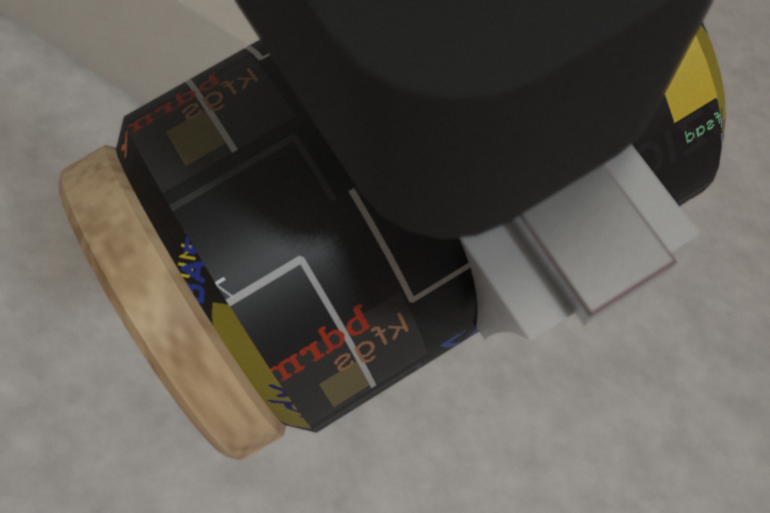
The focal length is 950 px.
### Estimate the camera's range to the surface at (x=50, y=426). Measure in inches. Reply in plain English.
It's 53.3 inches away.

### Am I right that the surface at (x=505, y=104) is closer to the camera than the surface at (x=524, y=220), or not? Yes or no?
Yes

### So how far away from us is the surface at (x=556, y=256) in this picture? Measure in inches. Reply in plain English.
Approximately 4.9 inches.

### If you measured from the camera, would the surface at (x=743, y=16) or the surface at (x=550, y=152) be closer? Reply in plain English.
the surface at (x=550, y=152)

### Estimate the true distance between the surface at (x=550, y=152) and the surface at (x=429, y=262). Measure in inches. Reply in plain English.
Just about 3.6 inches.

### Need depth of the surface at (x=429, y=262) from the camera. Measure in inches. Reply in plain English.
The depth is 7.8 inches.

### Could you tell me how far apart the surface at (x=743, y=16) and the surface at (x=556, y=256) really are? Measure in inches. Reply in plain English.
Around 103.6 inches.

